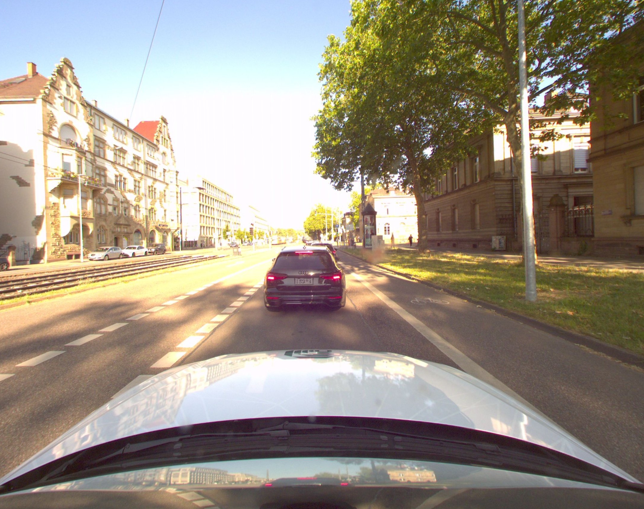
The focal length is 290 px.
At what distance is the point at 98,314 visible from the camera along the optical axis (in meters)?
5.96

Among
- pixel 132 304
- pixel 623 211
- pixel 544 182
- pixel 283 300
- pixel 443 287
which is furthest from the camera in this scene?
pixel 544 182

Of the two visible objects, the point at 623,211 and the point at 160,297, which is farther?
the point at 623,211

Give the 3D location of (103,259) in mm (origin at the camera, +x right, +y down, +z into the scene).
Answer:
(-23074, 491, 29149)

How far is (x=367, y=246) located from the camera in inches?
1239

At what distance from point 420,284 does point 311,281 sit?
17.5 feet

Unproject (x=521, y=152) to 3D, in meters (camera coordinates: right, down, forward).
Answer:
(4.23, -2.16, 6.38)

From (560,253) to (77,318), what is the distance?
21.5 m

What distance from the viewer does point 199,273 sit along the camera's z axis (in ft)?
45.3

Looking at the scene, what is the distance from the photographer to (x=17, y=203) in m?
26.5

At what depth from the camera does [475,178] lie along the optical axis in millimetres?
25260

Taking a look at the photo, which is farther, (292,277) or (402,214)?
(402,214)

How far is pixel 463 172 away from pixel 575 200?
839 centimetres

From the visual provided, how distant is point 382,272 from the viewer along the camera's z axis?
13.9 m

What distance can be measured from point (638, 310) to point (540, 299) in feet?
4.69

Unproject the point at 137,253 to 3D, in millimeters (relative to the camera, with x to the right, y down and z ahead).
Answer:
(-23592, -163, 35510)

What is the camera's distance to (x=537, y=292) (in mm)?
7196

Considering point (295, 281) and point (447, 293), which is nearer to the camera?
point (295, 281)

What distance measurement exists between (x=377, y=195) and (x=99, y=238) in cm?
5101

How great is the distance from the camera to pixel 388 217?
65017 mm

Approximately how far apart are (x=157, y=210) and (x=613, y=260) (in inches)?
2146

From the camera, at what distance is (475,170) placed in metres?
25.2

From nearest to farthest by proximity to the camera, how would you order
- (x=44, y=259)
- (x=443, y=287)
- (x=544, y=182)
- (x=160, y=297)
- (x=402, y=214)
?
(x=160, y=297) < (x=443, y=287) < (x=544, y=182) < (x=44, y=259) < (x=402, y=214)
